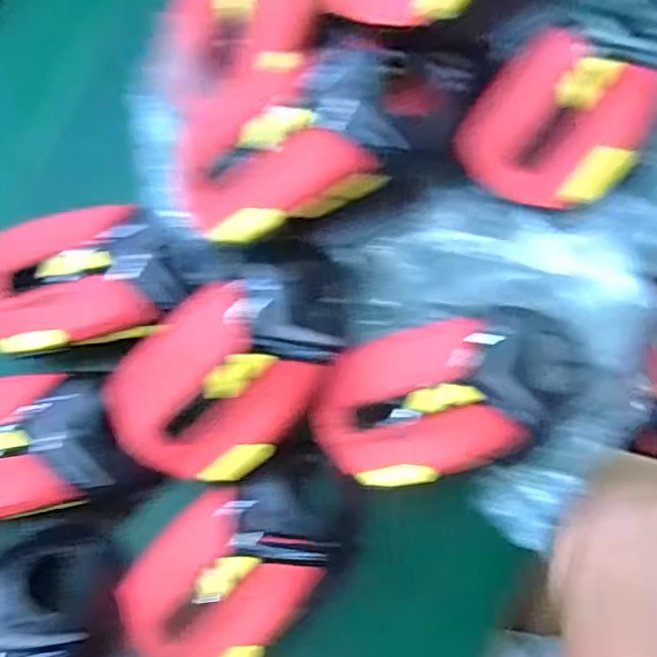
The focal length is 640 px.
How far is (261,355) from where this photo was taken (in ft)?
0.847

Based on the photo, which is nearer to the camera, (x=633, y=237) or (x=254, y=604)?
(x=254, y=604)

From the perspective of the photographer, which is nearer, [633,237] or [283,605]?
[283,605]

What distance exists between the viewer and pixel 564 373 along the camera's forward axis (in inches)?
11.50

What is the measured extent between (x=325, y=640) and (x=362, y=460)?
89mm

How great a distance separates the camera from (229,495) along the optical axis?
0.267 m

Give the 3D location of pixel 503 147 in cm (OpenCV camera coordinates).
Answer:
(7.6, -7.5, 30.1)

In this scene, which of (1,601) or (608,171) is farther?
(608,171)

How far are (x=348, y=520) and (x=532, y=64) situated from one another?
218 millimetres

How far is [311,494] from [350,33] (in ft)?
0.663

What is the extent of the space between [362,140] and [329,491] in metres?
0.150

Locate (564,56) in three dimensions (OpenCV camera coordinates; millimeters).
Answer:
(101, -113, 306)

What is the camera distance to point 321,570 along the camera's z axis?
0.844ft

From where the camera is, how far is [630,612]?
0.187 metres

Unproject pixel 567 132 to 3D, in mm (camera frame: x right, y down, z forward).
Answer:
(103, -81, 300)

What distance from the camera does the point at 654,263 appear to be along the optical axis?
11.87 inches

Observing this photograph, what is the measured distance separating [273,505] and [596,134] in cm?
21.2

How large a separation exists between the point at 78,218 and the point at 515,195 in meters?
0.198

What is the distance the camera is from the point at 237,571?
250 mm

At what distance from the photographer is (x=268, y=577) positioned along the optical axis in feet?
0.826

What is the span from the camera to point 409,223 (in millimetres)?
300
